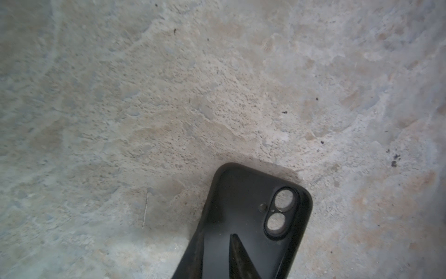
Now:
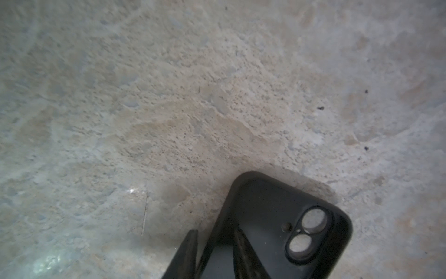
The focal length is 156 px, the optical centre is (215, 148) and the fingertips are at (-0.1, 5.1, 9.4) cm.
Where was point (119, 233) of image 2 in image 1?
[121, 227]
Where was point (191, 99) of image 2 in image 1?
[183, 108]
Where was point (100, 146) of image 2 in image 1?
[106, 149]
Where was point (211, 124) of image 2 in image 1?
[200, 127]
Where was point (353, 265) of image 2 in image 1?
[324, 241]
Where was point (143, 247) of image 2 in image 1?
[143, 239]
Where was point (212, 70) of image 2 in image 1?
[199, 85]
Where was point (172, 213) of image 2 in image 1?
[169, 205]
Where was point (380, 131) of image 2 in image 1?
[331, 129]
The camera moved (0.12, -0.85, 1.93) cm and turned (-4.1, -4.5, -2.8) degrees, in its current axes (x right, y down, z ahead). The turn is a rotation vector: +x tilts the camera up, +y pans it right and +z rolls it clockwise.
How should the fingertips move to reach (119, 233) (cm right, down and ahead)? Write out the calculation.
In image 1: (121, 227)
Lens distortion: small
Without the rotation = (121, 227) rotated by (4.1, 4.5, 2.8) degrees = (136, 206)
Disparity in y = 206 - 233 = -27 px
Pixels from centre = 206 - 148 = 58 px
Depth = (focal length × move down - pixels from centre × move ahead) / disparity = (156 × (-0.85) - 58 × 1.93) / (-27) = (-132.6 - 111.94) / (-27) = -244.54 / (-27) = 9.1 cm
Right of the camera ≈ -5.6 cm
Down from the camera ≈ 4.6 cm
From the fingertips = (right, down, depth) - fingertips = (-5.6, 4.6, 9.1) - (-0.1, 5.1, 9.4) = (-5.5, -0.5, -0.3) cm
If I closed now, would that point be between the fingertips? no
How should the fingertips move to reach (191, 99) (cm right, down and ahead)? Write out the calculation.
In image 1: (183, 108)
Lens distortion: small
Without the rotation = (183, 108) rotated by (4.1, 4.5, 2.8) degrees = (197, 95)
Disparity in x = 197 - 191 = 6 px, too small to triangulate
Depth ≈ 8.3 cm
Right of the camera = (x - centre x) × depth / focal length = (191 - 215) × 8.3 / 156 = -1.3 cm
Down from the camera = (y - centre y) × depth / focal length = (99 - 148) × 8.3 / 156 = -2.6 cm
From the fingertips = (right, down, depth) - fingertips = (-1.3, -2.6, 8.3) - (-0.1, 5.1, 9.4) = (-1.2, -7.7, -1.1) cm
If I closed now, would that point be between the fingertips? no
